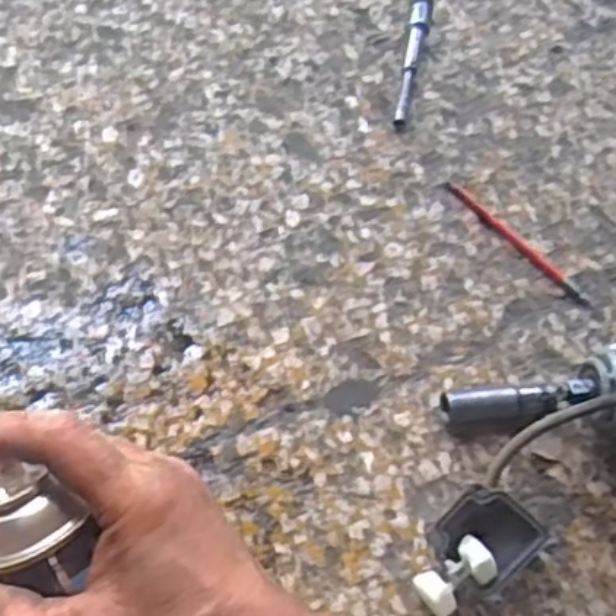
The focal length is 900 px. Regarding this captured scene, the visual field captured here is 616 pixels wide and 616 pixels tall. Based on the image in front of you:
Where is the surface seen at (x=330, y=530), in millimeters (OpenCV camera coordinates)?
(14, 151, 612)

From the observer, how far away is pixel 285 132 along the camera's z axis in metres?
0.752

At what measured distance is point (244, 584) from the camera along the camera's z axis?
1.056 ft

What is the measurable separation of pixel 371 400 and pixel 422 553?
0.113 m

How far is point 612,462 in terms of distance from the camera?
66.2 cm

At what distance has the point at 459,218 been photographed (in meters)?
0.734

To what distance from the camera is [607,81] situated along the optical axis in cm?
81.5

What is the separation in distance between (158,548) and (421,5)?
623mm

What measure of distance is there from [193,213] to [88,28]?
21.0cm

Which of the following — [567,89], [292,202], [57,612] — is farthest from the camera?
[567,89]

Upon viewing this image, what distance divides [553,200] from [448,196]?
0.085m

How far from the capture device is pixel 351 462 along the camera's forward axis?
0.636 m

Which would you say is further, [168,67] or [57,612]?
[168,67]

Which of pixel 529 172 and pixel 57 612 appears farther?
pixel 529 172

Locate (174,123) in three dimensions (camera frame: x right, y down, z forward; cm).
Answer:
(-11.2, -15.2, 74.4)

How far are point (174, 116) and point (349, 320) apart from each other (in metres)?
0.230

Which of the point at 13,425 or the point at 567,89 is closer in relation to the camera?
the point at 13,425

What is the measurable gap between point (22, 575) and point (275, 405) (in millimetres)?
338

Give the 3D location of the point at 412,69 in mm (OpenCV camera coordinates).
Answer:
(86, -203, 788)

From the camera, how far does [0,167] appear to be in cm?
71.0

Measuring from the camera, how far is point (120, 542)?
12.41 inches

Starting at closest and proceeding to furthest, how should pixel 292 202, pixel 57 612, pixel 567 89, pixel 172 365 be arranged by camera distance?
pixel 57 612 < pixel 172 365 < pixel 292 202 < pixel 567 89

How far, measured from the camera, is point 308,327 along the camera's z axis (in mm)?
677
